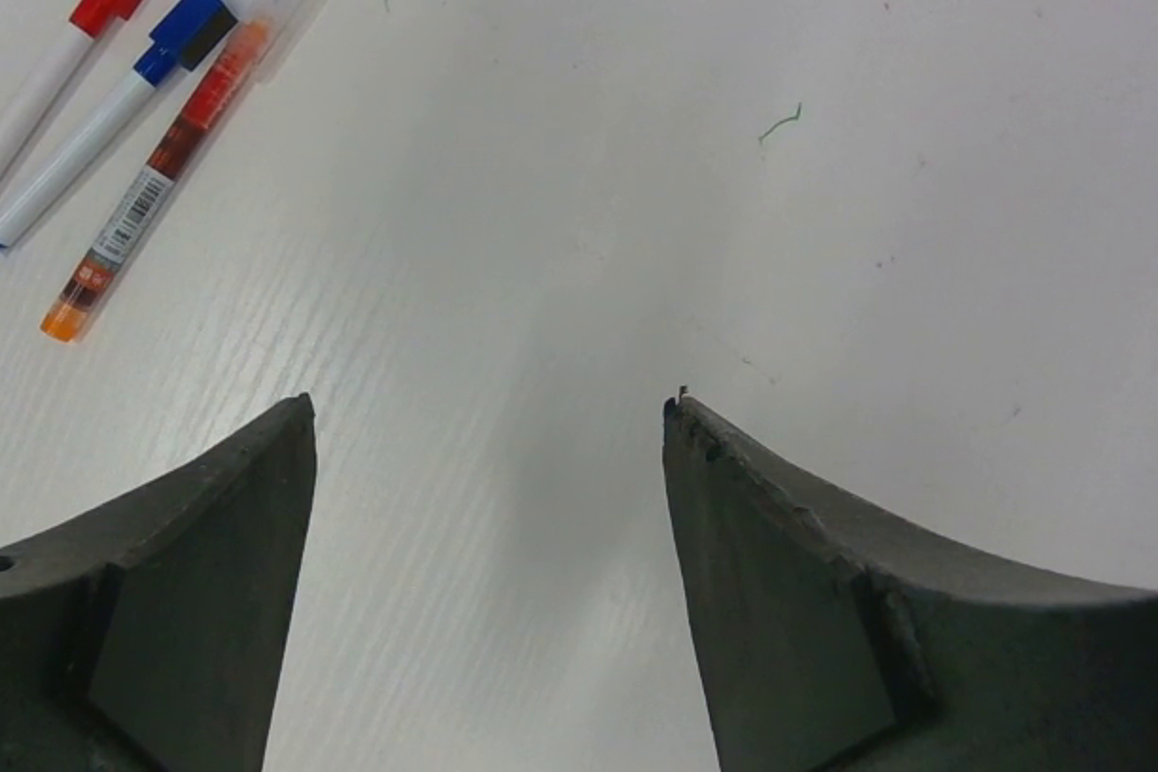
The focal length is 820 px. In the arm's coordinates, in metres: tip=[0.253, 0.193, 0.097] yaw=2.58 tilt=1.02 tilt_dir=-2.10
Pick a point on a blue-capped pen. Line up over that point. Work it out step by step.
Blue-capped pen: at (195, 23)
Where the gripper would land: (506, 419)
Gap right in the image ≈ -0.092 m
Gap up in the image ≈ 0.116 m
Image right, in the arm's axes = (cos(yaw), sin(yaw)) = (cos(2.58), sin(2.58)) = (-0.846, 0.533)
Image up, in the arm's axes = (-sin(yaw), cos(yaw)) = (-0.533, -0.846)
Move = gap right × image right + gap up × image up = -0.092 × (-0.846, 0.533) + 0.116 × (-0.533, -0.846) = (0.016, -0.147) m
Target = tip + move = (0.253, 0.193) + (0.016, -0.147) = (0.269, 0.046) m
Distance to move = √(0.016² + (-0.147)²) = 0.148 m
Lined up already (within 0.02 m)? 0.148 ≥ 0.02, so no
